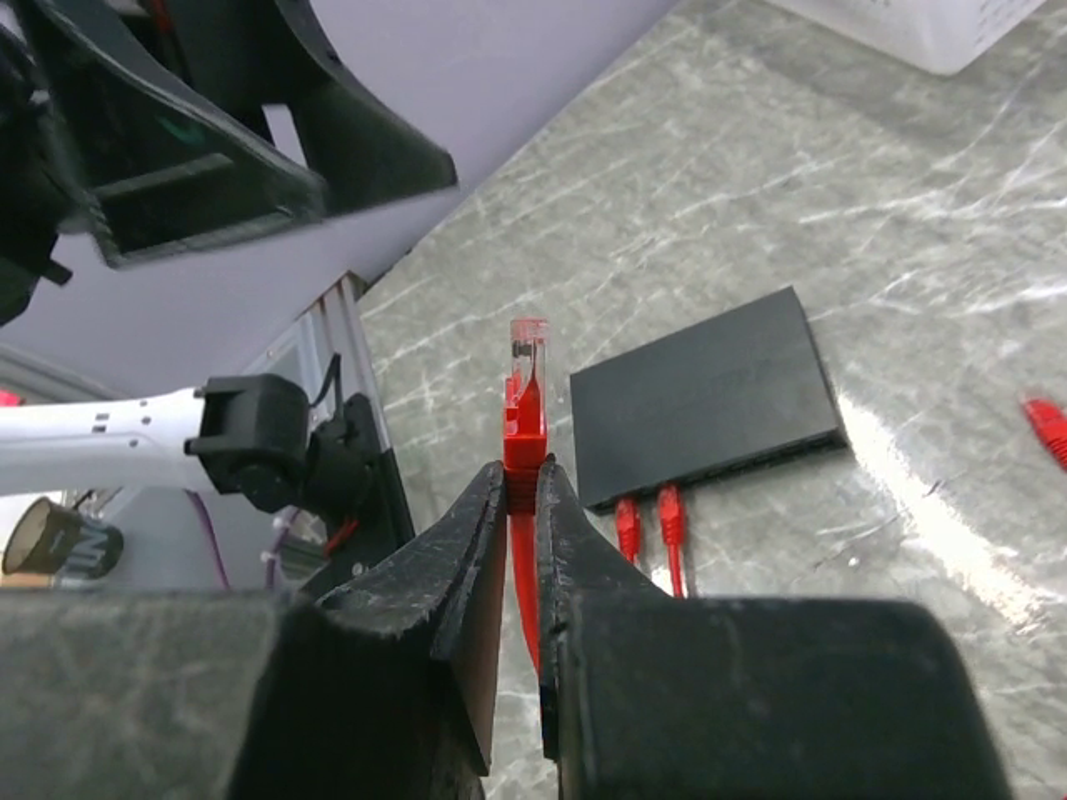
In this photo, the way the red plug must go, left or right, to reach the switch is right.
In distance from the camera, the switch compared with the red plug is farther.
